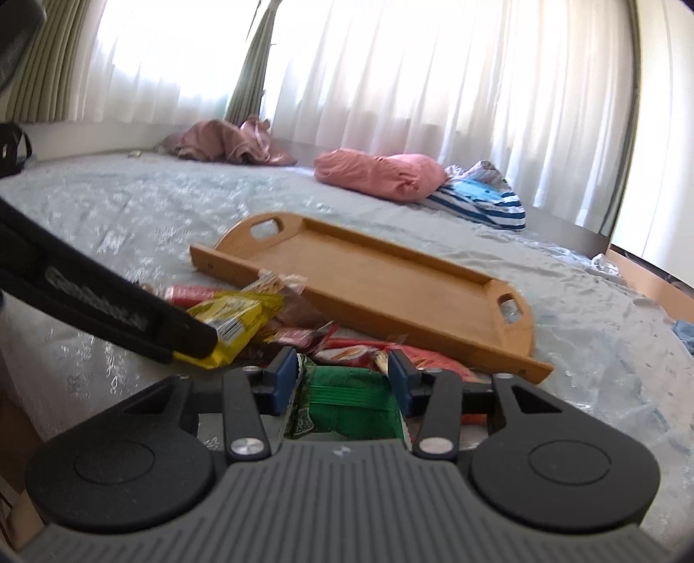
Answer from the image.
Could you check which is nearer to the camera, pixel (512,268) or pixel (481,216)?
pixel (512,268)
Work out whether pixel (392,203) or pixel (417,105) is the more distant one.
pixel (417,105)
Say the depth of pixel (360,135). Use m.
1.72 meters
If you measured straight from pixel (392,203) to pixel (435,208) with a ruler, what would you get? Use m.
0.28 meters
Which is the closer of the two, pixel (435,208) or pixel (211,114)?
pixel (435,208)
